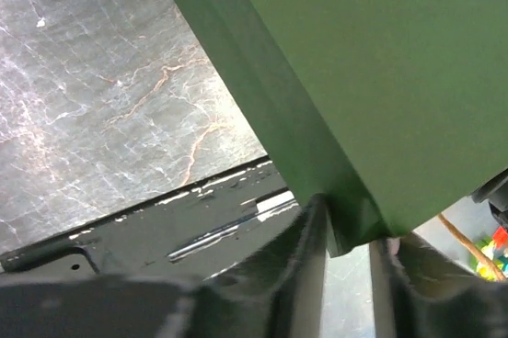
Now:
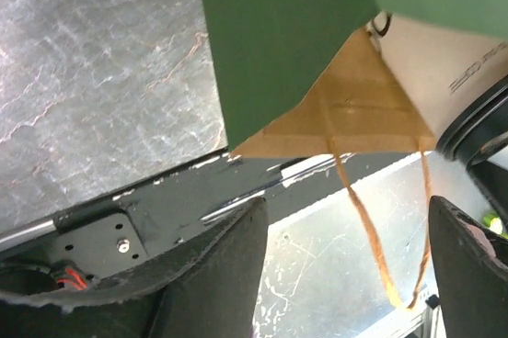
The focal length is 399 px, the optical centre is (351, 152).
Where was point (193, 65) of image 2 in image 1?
[159, 100]
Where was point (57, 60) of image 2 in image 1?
[4, 96]
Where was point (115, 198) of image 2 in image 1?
[72, 237]
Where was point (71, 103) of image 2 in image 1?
[20, 141]
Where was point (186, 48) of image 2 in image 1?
[151, 82]
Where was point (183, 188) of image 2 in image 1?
[148, 225]
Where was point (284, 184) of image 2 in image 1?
[260, 218]
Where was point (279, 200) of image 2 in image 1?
[254, 234]
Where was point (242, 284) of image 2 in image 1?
on the gripper
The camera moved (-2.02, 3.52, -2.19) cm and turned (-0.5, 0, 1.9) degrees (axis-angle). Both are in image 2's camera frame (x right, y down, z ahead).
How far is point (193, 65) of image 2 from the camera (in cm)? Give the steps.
In image 1: (159, 100)
Lens distortion: small
Without the rotation = (159, 100) rotated by (0.5, 0, -1.9) degrees = (157, 103)
Shift in y = 103 − 65 = 38 px
Pixels from centre = 103 − 152 = -49 px
Depth = (focal length × move down − pixels from centre × move ahead) / shift = (399 × 3.52 − (-49) × (-2.19)) / 38 = (1404.48 − 107.31) / 38 = 1297.17 / 38 = 34.1 cm
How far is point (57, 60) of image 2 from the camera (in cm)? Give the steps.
In image 1: (4, 96)
Lens distortion: too large to triangulate
Depth by eye ≈ 28.4 cm
